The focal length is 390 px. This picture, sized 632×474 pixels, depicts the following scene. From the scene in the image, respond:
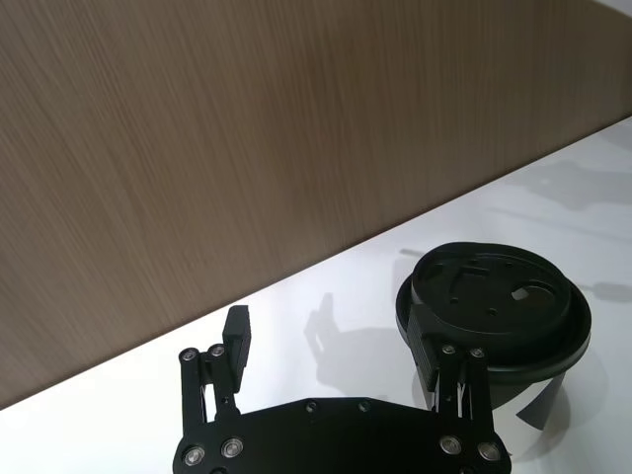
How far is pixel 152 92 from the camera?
294 mm

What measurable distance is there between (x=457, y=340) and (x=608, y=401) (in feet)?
0.450

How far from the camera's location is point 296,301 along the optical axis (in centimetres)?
37.2

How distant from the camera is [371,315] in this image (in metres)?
0.336

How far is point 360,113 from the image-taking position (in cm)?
38.1

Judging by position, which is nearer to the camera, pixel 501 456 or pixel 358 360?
pixel 501 456

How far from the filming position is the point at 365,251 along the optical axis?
0.420 m

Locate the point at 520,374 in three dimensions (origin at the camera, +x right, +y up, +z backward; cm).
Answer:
(8.3, -5.5, -15.5)

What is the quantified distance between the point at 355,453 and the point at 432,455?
0.022 m

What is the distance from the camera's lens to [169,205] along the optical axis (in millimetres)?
333

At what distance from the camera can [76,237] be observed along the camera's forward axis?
310 millimetres

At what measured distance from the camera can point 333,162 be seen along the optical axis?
0.389 metres

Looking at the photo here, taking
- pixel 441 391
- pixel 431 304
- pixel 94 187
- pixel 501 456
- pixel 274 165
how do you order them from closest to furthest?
1. pixel 501 456
2. pixel 441 391
3. pixel 431 304
4. pixel 94 187
5. pixel 274 165

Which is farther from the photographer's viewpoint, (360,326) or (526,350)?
(360,326)

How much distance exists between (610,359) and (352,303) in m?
0.191

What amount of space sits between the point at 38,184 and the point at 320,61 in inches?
9.71

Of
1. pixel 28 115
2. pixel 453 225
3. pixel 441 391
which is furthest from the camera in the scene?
pixel 453 225

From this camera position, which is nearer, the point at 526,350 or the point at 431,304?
the point at 526,350

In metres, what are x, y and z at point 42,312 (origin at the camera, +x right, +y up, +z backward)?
(-0.227, -0.061, -0.321)

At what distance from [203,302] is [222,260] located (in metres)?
0.048

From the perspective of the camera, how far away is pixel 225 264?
1.245ft

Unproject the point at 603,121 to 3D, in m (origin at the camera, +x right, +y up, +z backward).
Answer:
(0.425, 0.173, -0.566)

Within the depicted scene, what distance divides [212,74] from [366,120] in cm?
15.5
